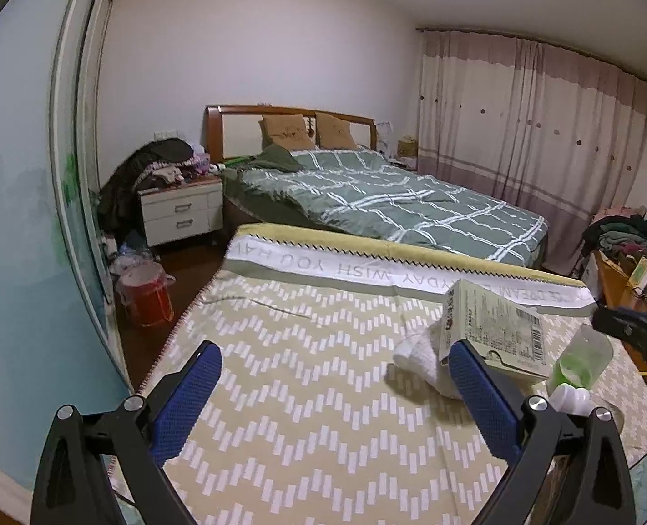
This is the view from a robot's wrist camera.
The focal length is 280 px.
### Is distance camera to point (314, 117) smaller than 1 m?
no

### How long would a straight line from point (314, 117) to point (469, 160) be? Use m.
1.8 m

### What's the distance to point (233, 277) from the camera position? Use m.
0.3 m

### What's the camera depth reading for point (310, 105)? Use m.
2.4 m

